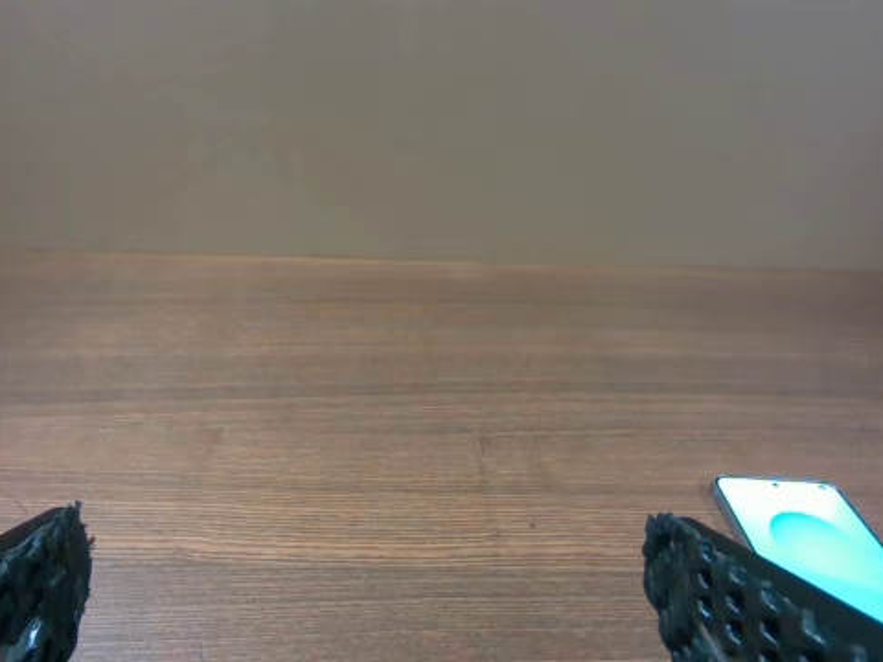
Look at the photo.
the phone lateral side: right
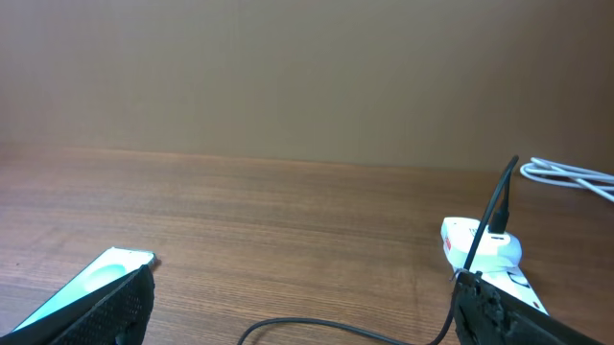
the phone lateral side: left
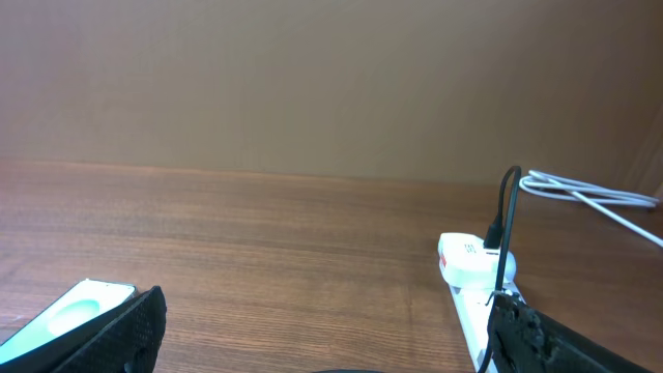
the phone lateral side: left
